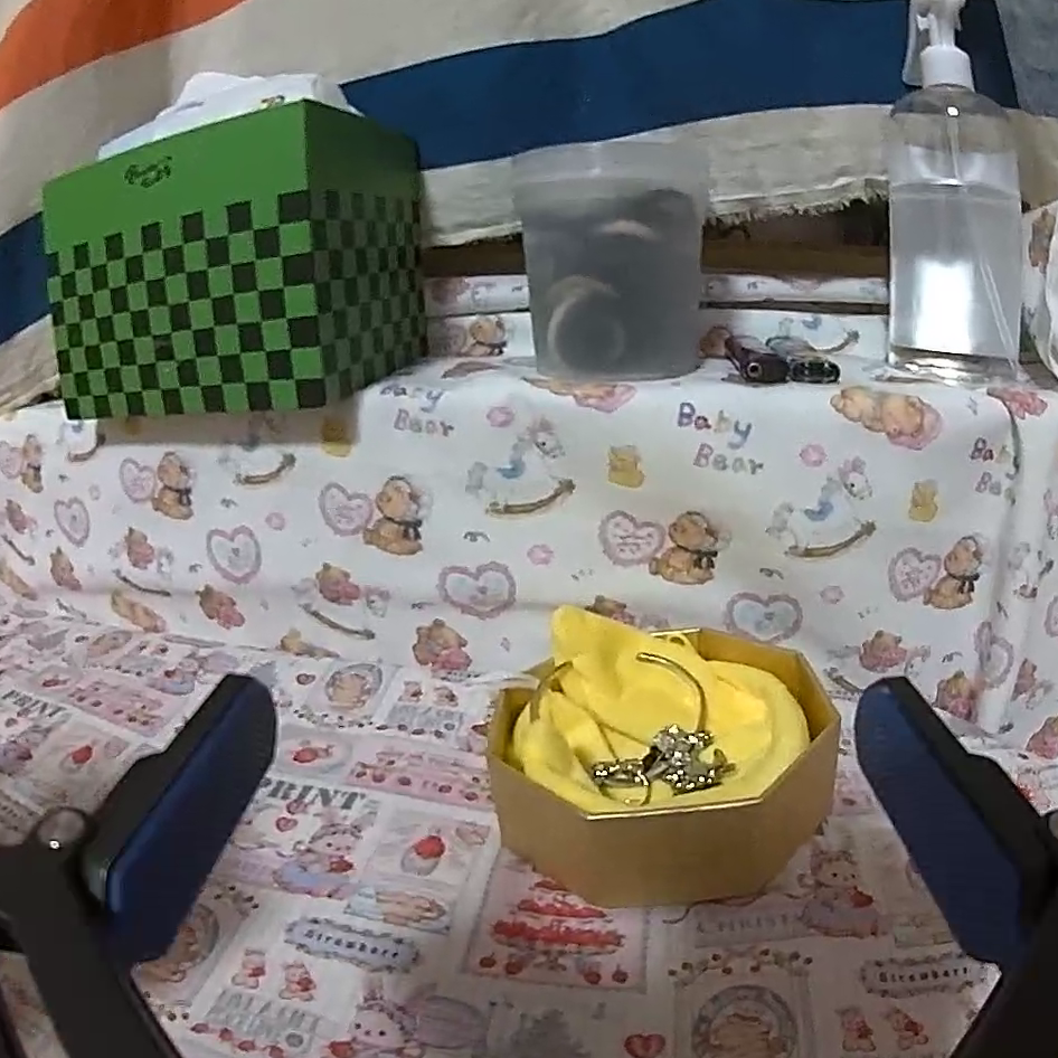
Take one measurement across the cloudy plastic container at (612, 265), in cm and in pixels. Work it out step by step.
True size ≈ 7.9 cm
Edge pixels: (524, 261), (700, 257)
Size in the image = √((700 - 524)² + (261 - 257)²) = 176 px
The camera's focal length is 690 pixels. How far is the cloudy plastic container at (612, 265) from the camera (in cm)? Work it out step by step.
Depth = focal length · true size / size in the image = 690 · 7.9 / 176 = 31.0 cm
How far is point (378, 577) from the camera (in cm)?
31.7
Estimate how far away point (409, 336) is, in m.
0.366
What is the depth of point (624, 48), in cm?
31.8
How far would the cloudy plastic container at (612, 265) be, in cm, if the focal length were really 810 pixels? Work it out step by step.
Depth = focal length · true size / size in the image = 810 · 7.9 / 176 = 36.4 cm
